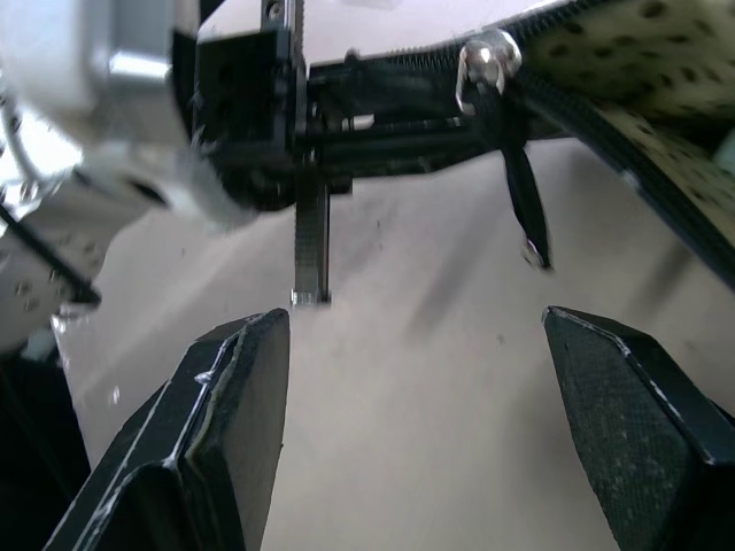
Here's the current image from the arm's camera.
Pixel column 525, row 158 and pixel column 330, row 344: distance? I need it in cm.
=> 12.3
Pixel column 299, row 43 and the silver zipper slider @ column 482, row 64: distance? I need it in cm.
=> 5.5
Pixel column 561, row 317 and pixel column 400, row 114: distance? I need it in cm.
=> 7.4
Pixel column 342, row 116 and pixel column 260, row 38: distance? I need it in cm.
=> 3.3
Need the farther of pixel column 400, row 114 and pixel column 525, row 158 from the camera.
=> pixel column 400, row 114
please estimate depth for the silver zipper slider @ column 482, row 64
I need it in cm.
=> 10.0
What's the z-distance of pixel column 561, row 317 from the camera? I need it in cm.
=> 9.5
